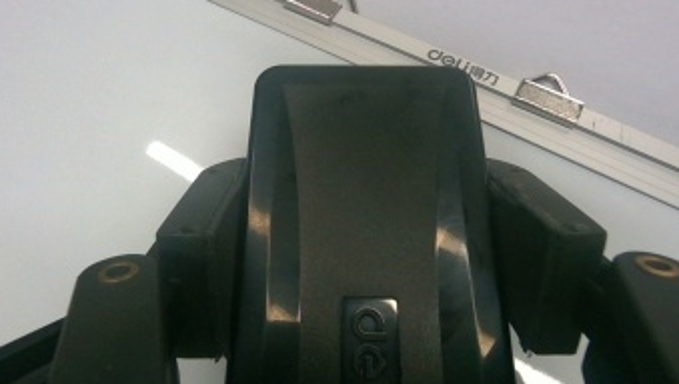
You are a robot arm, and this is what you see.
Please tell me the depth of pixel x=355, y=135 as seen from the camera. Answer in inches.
~3.6 inches.
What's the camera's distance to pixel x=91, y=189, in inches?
~4.8 inches.
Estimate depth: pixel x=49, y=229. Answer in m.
~0.117 metres.
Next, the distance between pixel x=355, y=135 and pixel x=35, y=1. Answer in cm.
~14.0 centimetres.
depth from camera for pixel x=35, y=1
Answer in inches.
~6.0 inches.
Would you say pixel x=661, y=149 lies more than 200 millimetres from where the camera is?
No.
